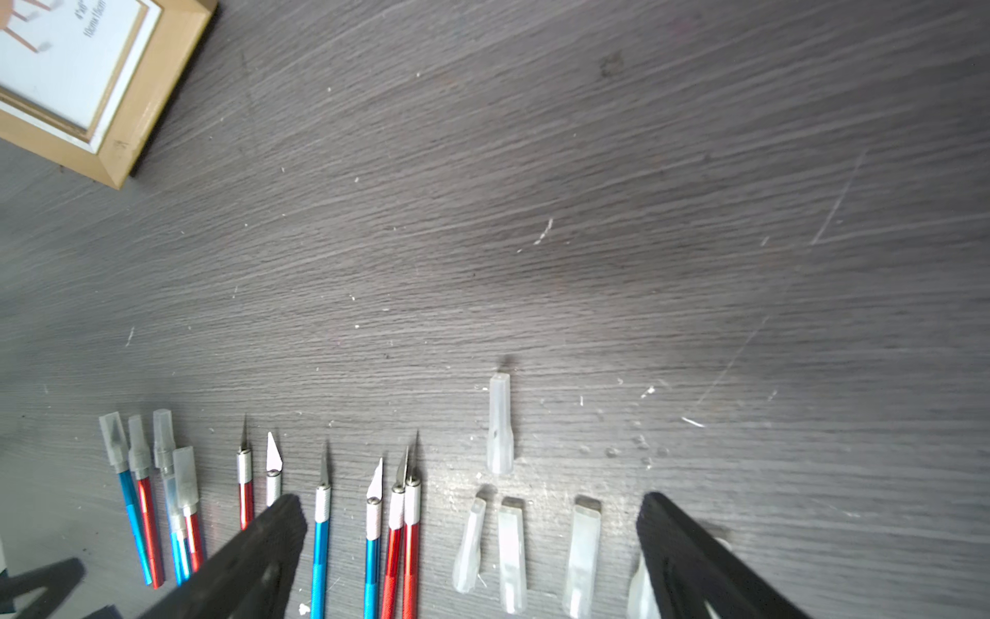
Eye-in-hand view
Operator: Is the translucent protective cap at <500, 411> the wrong answer to 'which is more to the right in this image, the translucent protective cap at <500, 411> or the translucent plastic cap at <111, 426>?'
(A) yes
(B) no
Robot: (B)
Operator: Which side of the frame should the arm head for if it wants to touch the translucent plastic cap at <111, 426>: left or right?
(A) right
(B) left
Robot: (B)
